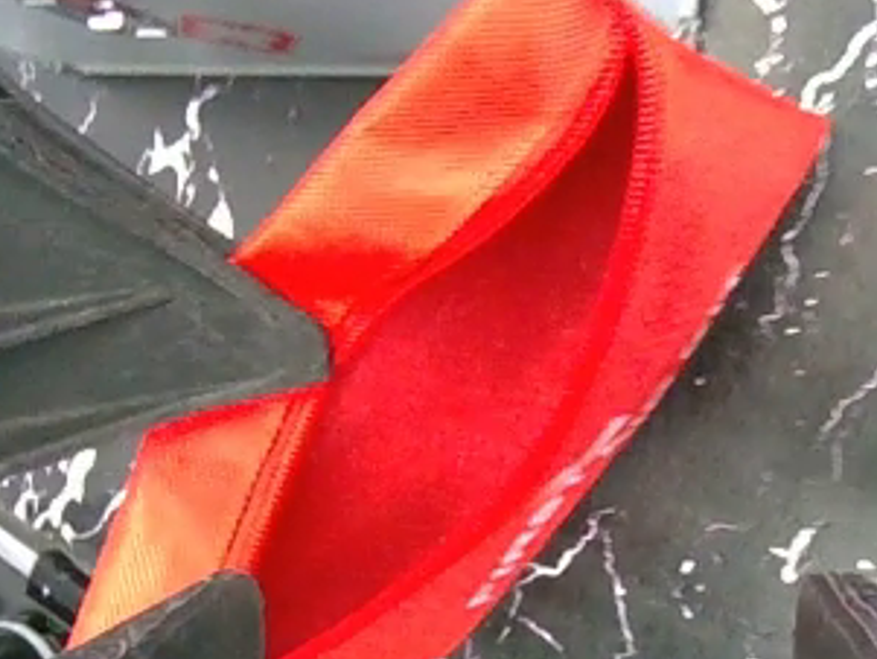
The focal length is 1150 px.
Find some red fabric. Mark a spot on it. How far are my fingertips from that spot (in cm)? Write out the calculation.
Where the fingertips would meet: pixel (525, 592), depth ≈ 14.9 cm
Red fabric: pixel (563, 293), depth ≈ 23.0 cm
Ahead = object depth − fingertip depth = 23.0 − 14.9 = 8.1 cm
Right of the fingertips ≈ 0.3 cm
Down from the fingertips ≈ -5.1 cm
Total distance = √(ahead² + right² + down²) = √(8.1² + 0.3² + (-5.1)²) = 9.6 cm
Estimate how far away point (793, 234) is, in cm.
30.9
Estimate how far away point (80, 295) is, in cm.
19.5
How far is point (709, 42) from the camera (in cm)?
31.6
